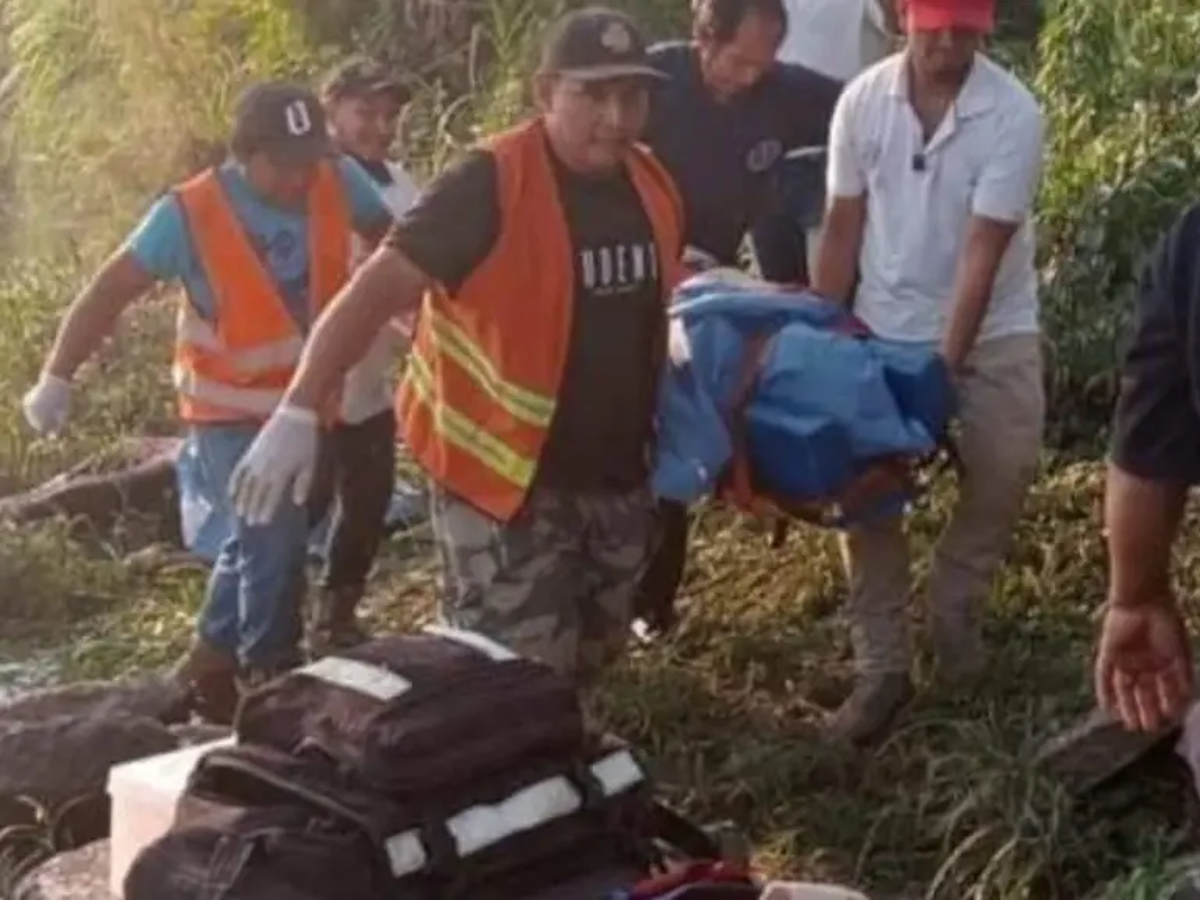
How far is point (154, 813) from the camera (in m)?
4.598
